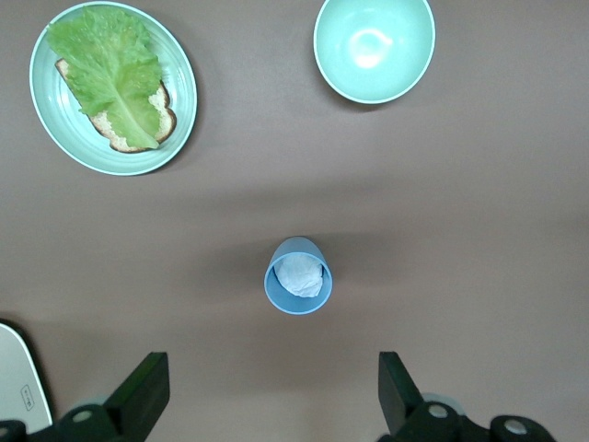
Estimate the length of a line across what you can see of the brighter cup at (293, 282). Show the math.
Physical size ≈ 8.5 cm
Edge pixels: (273, 303), (321, 254)
Apparent size = √((321 - 273)² + (303 - 254)²) = 69 px
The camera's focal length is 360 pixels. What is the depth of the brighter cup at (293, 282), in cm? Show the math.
Distance from the camera = focal length · physical size / apparent size = 360 · 8.5 / 69 = 44.3 cm
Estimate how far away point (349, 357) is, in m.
0.56
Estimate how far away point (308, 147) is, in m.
0.47
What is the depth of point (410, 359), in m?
0.56
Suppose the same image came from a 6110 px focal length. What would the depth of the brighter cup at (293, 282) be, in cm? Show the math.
Distance from the camera = focal length · physical size / apparent size = 6110 · 8.5 / 69 = 752.7 cm
